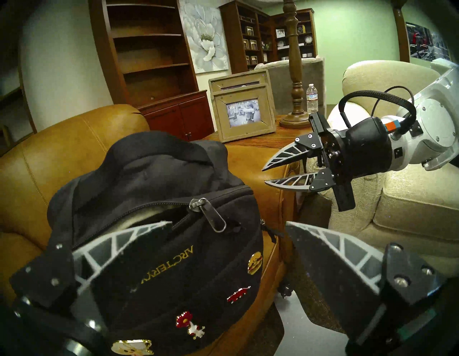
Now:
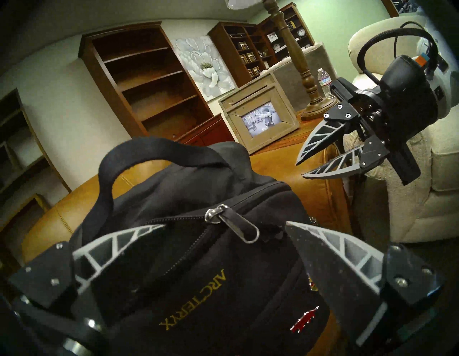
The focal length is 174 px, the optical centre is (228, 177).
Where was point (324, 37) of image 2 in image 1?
[328, 50]
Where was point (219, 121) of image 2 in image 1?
[202, 98]
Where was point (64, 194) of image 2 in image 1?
[27, 131]
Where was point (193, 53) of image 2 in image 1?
[197, 21]
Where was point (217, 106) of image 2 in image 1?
[205, 83]
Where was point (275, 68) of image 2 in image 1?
[272, 66]
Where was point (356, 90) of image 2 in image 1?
[328, 128]
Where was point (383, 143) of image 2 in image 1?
[332, 176]
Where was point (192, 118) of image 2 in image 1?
[176, 85]
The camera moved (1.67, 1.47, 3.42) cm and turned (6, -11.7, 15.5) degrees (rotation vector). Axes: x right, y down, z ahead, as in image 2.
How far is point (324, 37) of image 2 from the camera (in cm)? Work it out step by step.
Match in image 1: (328, 50)
Lens distortion: too large to triangulate
Depth ~ 293.0 cm
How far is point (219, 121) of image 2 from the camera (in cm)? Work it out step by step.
Match in image 1: (202, 98)
Lens distortion: small
Without the rotation = (202, 98) rotated by (-6, 11.7, -15.5) degrees = (221, 125)
Disparity in y = 125 - 121 = 4 px, too small to triangulate
Depth ~ 208.9 cm
